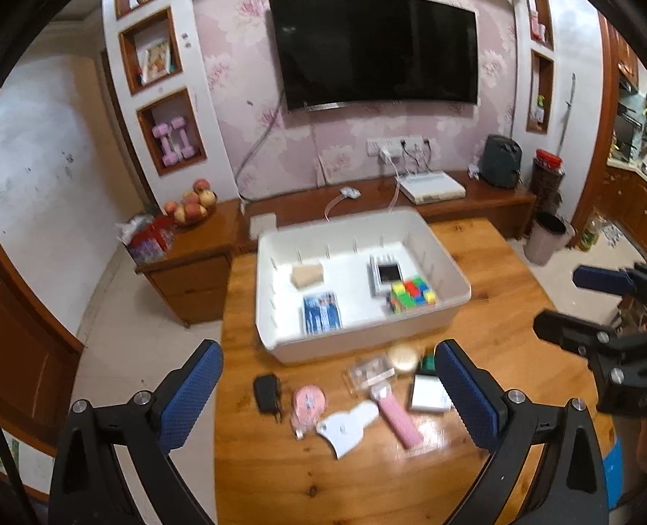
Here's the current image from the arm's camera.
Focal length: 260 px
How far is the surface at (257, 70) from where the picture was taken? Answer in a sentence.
The surface at (257, 70) lies at roughly 908 mm from the camera.
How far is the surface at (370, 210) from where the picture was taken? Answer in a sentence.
The surface at (370, 210) lies at roughly 1149 mm from the camera.
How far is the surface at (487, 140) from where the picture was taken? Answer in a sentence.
The surface at (487, 140) lies at roughly 1158 mm from the camera.
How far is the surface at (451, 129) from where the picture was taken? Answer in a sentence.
The surface at (451, 129) lies at roughly 1229 mm from the camera.
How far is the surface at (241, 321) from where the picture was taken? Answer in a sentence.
The surface at (241, 321) lies at roughly 437 mm from the camera.
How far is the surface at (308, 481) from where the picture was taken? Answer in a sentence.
The surface at (308, 481) lies at roughly 235 mm from the camera.
